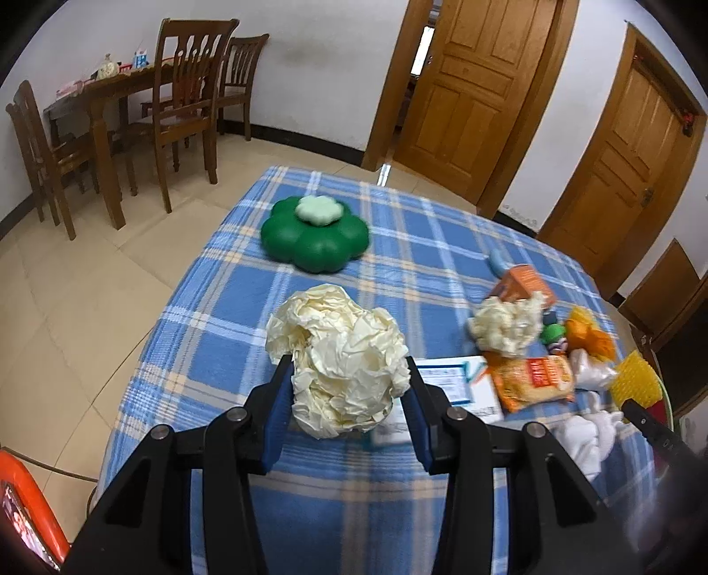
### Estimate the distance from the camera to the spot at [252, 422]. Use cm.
7.1 cm

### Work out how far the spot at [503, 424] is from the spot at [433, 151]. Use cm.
210.1 cm

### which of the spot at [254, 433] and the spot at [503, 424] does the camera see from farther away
The spot at [503, 424]

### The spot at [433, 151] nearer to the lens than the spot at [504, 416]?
No

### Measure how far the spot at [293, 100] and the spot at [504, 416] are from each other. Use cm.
213.8 cm

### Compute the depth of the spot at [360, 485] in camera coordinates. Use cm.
12.1 cm

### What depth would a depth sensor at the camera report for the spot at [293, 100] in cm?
159.5 cm

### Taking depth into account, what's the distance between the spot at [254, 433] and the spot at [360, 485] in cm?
9.1 cm

